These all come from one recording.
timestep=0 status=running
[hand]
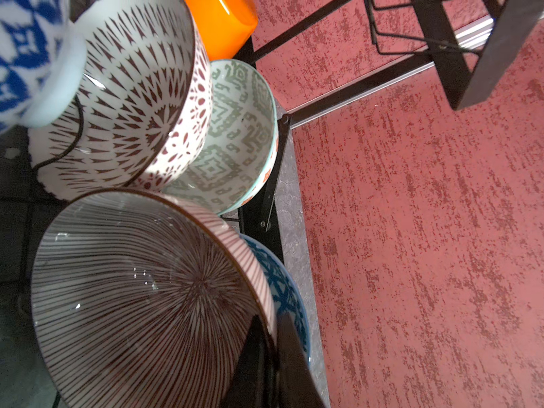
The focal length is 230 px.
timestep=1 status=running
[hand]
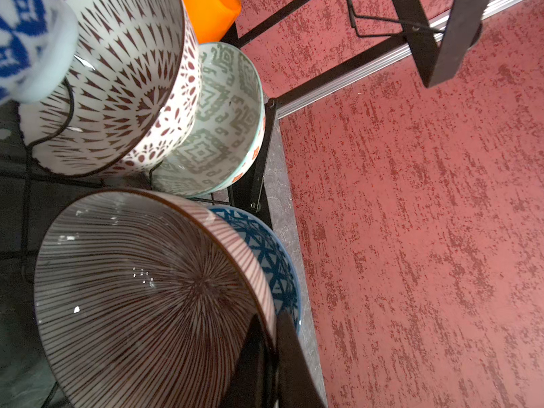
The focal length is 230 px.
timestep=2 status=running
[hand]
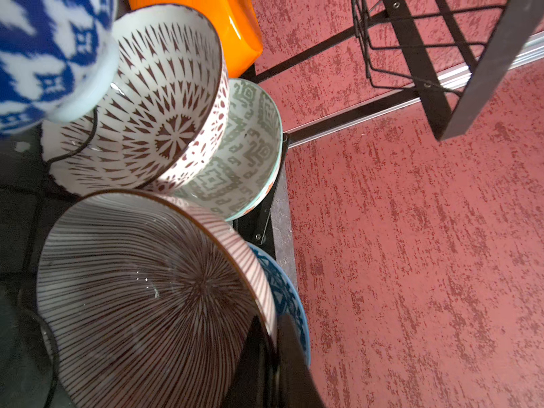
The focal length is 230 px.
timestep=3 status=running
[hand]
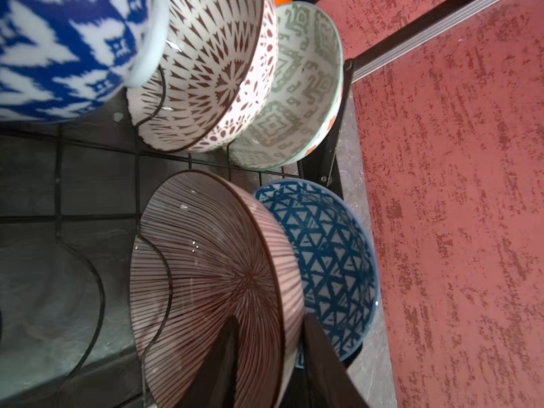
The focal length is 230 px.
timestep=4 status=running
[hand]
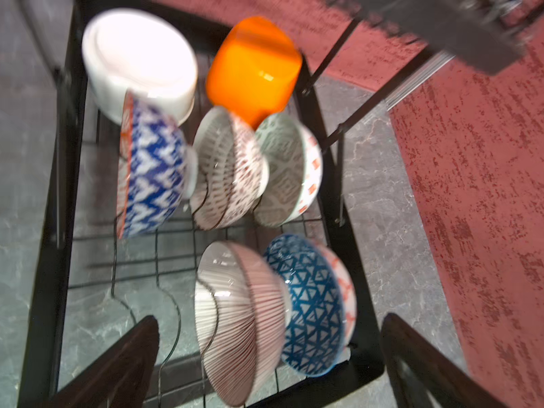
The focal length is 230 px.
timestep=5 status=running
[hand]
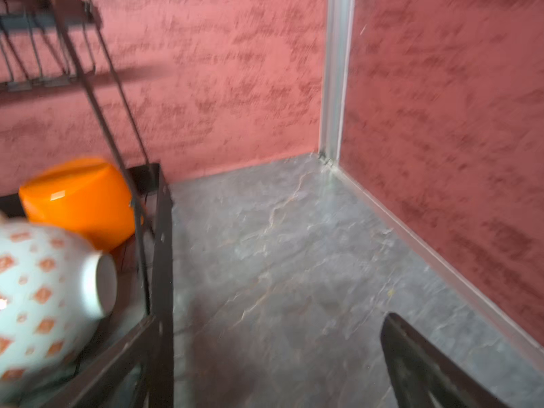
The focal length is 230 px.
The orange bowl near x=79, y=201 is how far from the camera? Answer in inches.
Around 9.4in.

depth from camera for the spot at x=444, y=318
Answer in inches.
About 8.4in.

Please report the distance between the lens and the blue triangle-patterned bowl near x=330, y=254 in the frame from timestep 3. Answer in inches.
Depth: 6.2in.

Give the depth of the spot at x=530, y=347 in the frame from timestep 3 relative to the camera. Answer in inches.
Depth: 14.4in.

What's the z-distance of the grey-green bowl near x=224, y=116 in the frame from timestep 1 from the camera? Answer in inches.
The camera is 8.6in from the grey-green bowl near x=224, y=116 in the frame from timestep 1.

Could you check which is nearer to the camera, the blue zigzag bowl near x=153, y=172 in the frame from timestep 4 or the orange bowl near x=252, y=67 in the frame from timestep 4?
Pretty sure it's the blue zigzag bowl.

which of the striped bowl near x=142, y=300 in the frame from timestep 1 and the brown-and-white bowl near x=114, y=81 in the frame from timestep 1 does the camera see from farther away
The brown-and-white bowl, I'd say.

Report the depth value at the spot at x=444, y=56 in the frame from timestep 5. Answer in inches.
Depth: 10.0in.

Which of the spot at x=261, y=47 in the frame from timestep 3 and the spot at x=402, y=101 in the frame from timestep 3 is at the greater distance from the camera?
the spot at x=402, y=101 in the frame from timestep 3

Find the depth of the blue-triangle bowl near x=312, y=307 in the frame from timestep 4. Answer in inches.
That's 8.3in.

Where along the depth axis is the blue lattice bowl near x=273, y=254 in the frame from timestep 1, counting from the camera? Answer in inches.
Roughly 5.8in.

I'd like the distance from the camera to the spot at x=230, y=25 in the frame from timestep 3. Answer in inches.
Roughly 6.1in.

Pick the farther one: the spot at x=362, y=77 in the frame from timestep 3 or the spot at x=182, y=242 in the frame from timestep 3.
The spot at x=362, y=77 in the frame from timestep 3 is deeper.

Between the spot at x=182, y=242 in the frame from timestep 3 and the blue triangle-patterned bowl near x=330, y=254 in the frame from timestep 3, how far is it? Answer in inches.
3.8in

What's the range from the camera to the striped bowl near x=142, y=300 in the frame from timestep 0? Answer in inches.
About 5.1in from the camera.

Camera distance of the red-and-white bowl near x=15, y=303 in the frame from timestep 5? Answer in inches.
I'd say 5.4in.

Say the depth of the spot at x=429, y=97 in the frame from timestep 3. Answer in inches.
Roughly 18.7in.

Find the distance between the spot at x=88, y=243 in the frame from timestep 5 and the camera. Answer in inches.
That's 7.8in.

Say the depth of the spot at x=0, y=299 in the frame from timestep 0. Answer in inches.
4.2in from the camera.

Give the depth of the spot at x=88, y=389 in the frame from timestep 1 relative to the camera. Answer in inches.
The camera is 4.4in from the spot at x=88, y=389 in the frame from timestep 1.

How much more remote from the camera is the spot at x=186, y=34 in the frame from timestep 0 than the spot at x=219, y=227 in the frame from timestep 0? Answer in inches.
About 1.5in further away.

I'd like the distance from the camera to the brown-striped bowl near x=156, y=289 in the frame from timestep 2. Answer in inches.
About 5.2in.

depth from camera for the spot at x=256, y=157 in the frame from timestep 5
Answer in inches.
About 19.4in from the camera.

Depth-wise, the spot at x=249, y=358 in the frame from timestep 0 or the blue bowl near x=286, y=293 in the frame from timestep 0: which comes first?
The spot at x=249, y=358 in the frame from timestep 0 is nearer.

